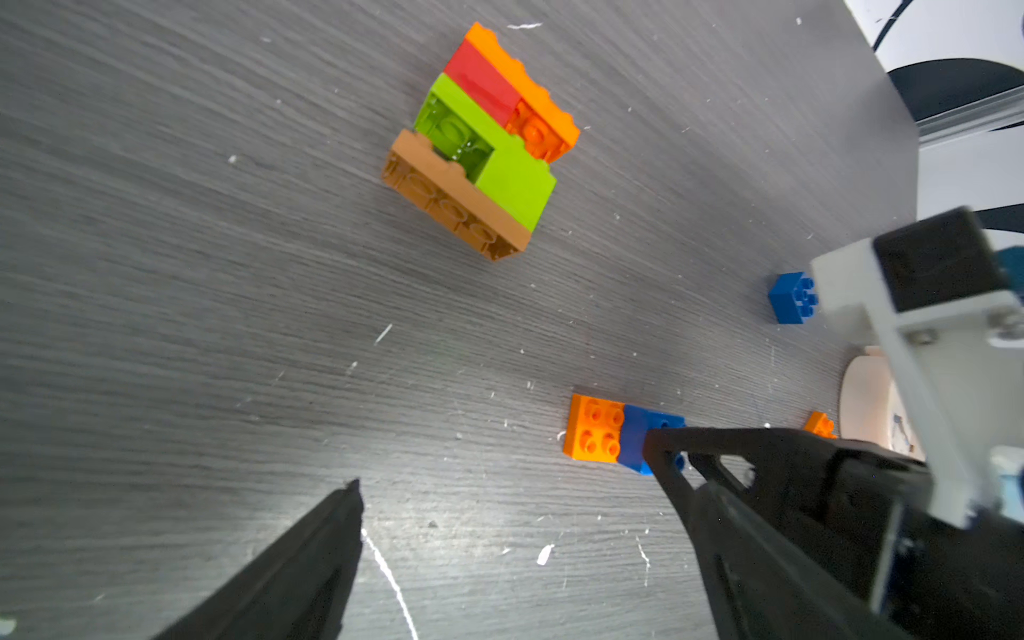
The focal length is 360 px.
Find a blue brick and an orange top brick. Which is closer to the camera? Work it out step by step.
Blue brick: at (791, 296), depth ≈ 30.4 cm
Orange top brick: at (481, 36), depth ≈ 15.1 cm
Comparison: 15.1 < 30.4
Closer: orange top brick
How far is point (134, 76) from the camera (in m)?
0.119
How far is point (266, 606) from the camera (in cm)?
6.6
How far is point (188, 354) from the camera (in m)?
0.123
